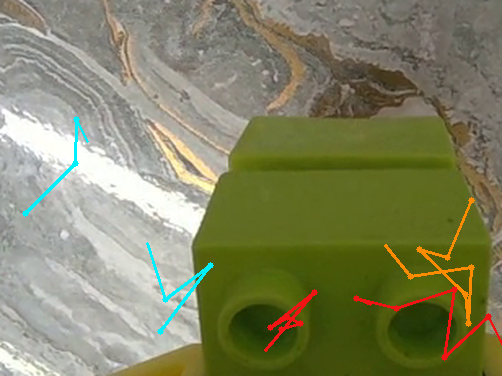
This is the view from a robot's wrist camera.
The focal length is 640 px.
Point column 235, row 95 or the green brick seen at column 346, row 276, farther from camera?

Point column 235, row 95 is farther.

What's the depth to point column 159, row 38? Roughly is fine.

Depth: 15 centimeters.

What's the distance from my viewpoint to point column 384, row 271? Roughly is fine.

7 centimeters from the camera.

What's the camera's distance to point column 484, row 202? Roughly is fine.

The camera is 15 centimeters from point column 484, row 202.

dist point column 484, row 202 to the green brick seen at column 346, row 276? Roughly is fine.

Around 9 centimeters, point to point.

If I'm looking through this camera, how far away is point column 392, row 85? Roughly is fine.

The depth is 14 centimeters.

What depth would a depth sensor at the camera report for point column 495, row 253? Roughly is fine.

Maybe 15 centimeters.

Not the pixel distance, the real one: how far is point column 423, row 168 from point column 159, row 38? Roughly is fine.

Roughly 8 centimeters in a straight line.

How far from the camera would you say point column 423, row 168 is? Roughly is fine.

9 centimeters, roughly.

